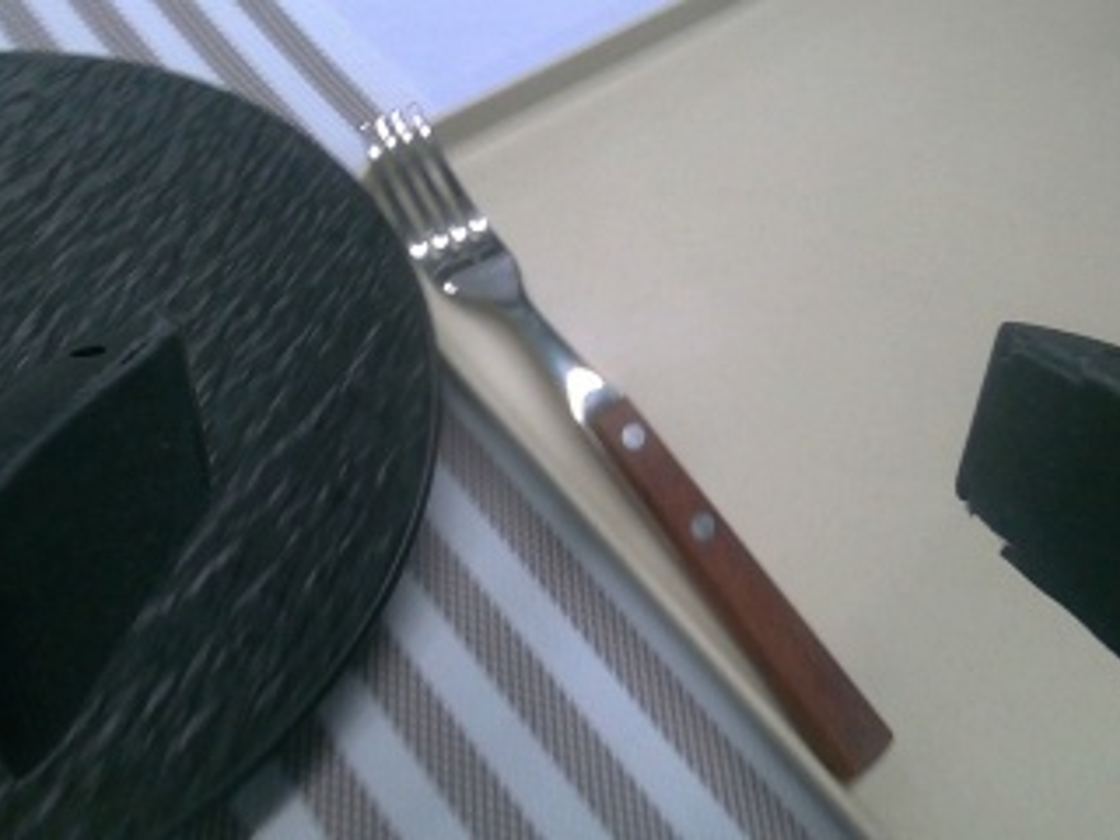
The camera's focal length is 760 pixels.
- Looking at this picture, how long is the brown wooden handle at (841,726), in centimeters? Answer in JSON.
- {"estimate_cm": 10.0}
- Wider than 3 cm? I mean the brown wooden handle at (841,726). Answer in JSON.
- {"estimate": false}
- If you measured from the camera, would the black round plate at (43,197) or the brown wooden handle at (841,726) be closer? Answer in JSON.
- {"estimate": "brown wooden handle"}
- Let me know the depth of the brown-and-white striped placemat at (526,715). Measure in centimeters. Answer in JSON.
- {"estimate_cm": 16.8}
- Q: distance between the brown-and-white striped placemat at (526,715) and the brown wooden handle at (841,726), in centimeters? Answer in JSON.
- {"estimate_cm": 6.9}
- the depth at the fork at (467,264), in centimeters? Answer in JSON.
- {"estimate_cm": 21.5}
